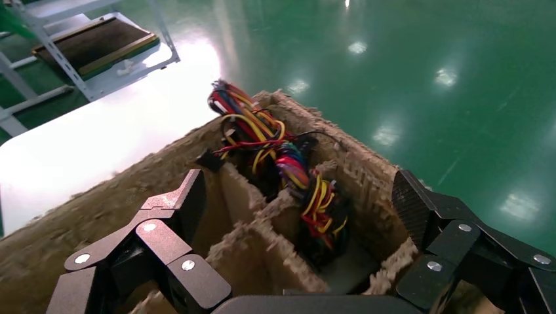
Now determine: the point at (116, 286) or the point at (328, 301), which is farther from the camera? Reply in plain English.
Answer:
Of the point at (116, 286) and the point at (328, 301), the more distant from the viewpoint is the point at (116, 286).
Now determine: the point at (82, 195) or the point at (337, 284), which is farther from the camera? Reply in plain English.
Answer:
Of the point at (82, 195) and the point at (337, 284), the more distant from the viewpoint is the point at (337, 284).
Now determine: the point at (499, 240) or the point at (349, 172), which is farther from the camera? Reply in plain English.
Answer:
Of the point at (499, 240) and the point at (349, 172), the more distant from the viewpoint is the point at (349, 172).
